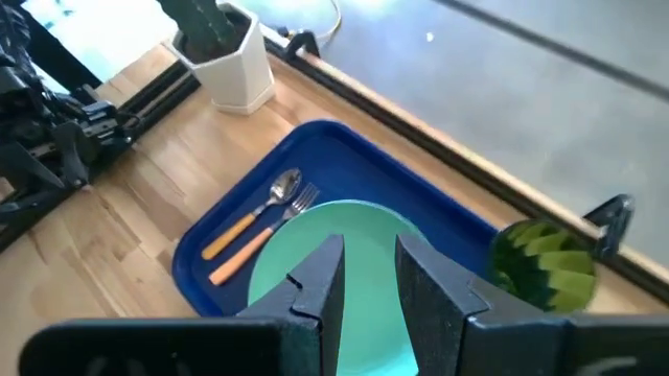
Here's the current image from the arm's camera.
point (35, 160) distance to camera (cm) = 37.4
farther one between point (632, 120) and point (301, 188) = point (632, 120)
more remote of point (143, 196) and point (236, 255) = point (143, 196)
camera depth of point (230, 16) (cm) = 54.4
